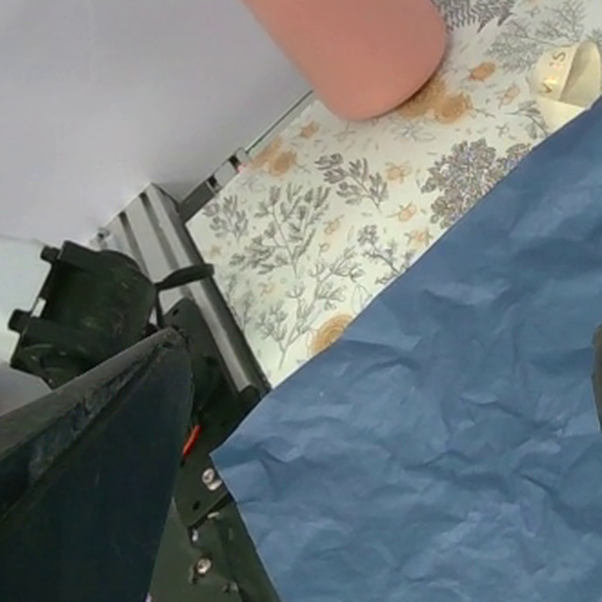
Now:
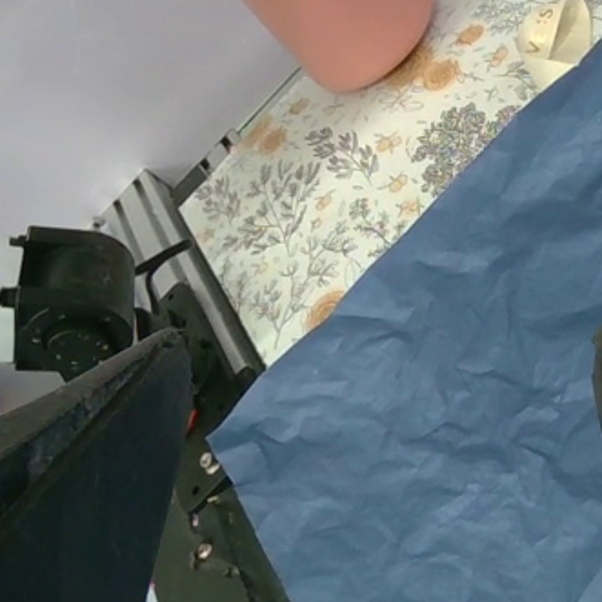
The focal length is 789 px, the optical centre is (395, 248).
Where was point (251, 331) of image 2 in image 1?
[256, 350]
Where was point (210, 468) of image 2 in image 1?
[211, 484]
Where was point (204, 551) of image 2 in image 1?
[203, 566]
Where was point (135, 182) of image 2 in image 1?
[142, 196]
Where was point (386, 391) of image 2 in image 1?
[391, 417]
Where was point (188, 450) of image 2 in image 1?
[189, 464]
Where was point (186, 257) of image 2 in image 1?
[198, 280]
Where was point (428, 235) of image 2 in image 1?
[436, 266]
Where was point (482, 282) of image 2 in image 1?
[489, 315]
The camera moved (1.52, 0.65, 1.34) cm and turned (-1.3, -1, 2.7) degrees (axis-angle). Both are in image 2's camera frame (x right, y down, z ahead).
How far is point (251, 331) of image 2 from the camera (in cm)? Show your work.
Match in image 1: (256, 350)
Lens distortion: small
Without the rotation = (256, 350) rotated by (1.3, 1, -2.7) degrees = (275, 338)
Shift in x = 275 − 251 = 24 px
Pixels from centre = 275 − 395 = -120 px
Depth = (focal length × move right − pixels from centre × move ahead) / shift = (789 × 1.52 − (-120) × 1.34) / 24 = (1199.28 − (-160.8)) / 24 = 1360.08 / 24 = 56.7 cm
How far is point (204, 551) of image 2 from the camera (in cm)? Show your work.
Match in image 1: (203, 566)
Lens distortion: small
Without the rotation = (203, 566) rotated by (1.3, 1, -2.7) degrees = (234, 552)
Shift in x = 234 − 204 = 30 px
Pixels from centre = 234 − 395 = -161 px
Depth = (focal length × move right − pixels from centre × move ahead) / shift = (789 × 1.52 − (-161) × 1.34) / 30 = (1199.28 − (-215.74)) / 30 = 1415.02 / 30 = 47.2 cm
